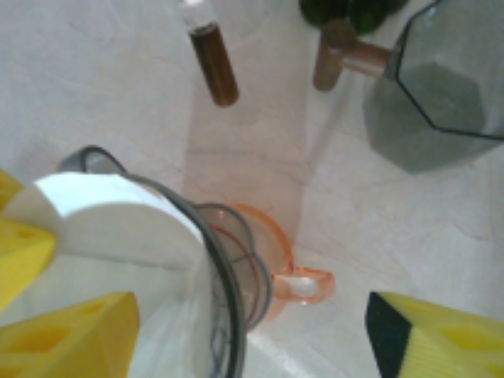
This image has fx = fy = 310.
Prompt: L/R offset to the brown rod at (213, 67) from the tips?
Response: Measured sideways from the fingers, the position of the brown rod at (213, 67) is 0.026 m left.

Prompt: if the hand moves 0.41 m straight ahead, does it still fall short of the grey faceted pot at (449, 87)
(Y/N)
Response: N

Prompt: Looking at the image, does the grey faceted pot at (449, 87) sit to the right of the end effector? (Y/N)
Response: Y

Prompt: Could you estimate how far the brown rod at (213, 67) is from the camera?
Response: From where the picture was taken, the brown rod at (213, 67) is about 0.215 m away.

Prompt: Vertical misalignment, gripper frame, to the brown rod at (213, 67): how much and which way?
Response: The vertical component of the brown rod at (213, 67)'s offset from the gripper axis, in the wrist image, is 0.054 m up.

